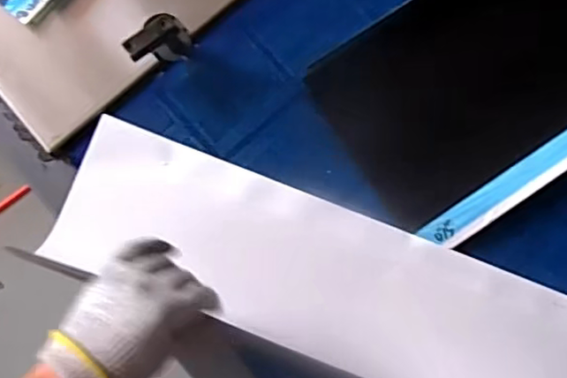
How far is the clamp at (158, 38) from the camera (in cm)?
53.5
